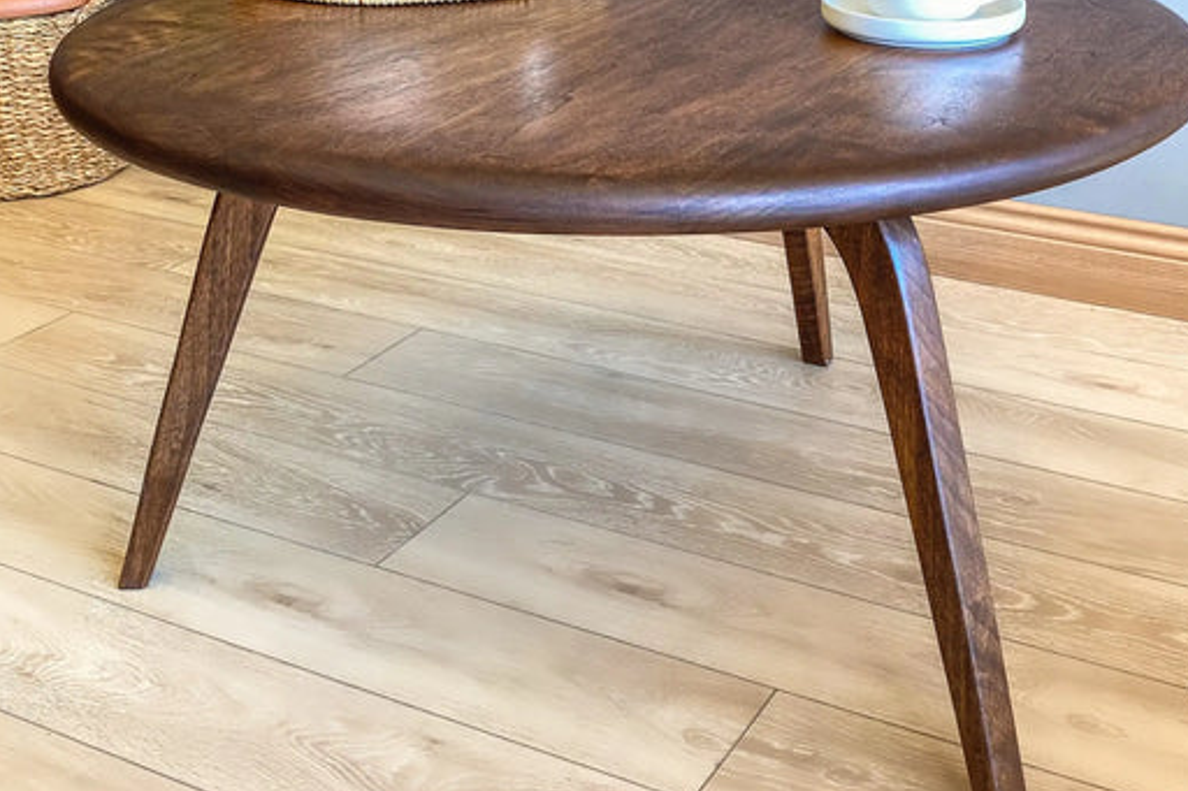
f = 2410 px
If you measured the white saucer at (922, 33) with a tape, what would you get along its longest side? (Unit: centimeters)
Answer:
around 14.0cm
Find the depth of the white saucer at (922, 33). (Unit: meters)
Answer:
around 1.668m
